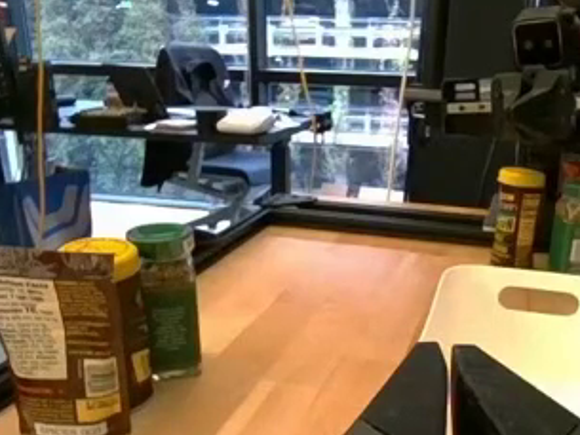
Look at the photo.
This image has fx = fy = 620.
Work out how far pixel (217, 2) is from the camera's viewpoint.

The camera is 374.3 centimetres from pixel (217, 2).

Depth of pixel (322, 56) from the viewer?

I'd estimate 365.2 centimetres.

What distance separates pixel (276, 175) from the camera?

It's about 246.7 centimetres away.

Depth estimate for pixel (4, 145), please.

It's 287.3 centimetres away.

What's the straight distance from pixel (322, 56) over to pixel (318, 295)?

My estimate is 322.3 centimetres.

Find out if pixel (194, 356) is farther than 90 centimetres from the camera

Nope.

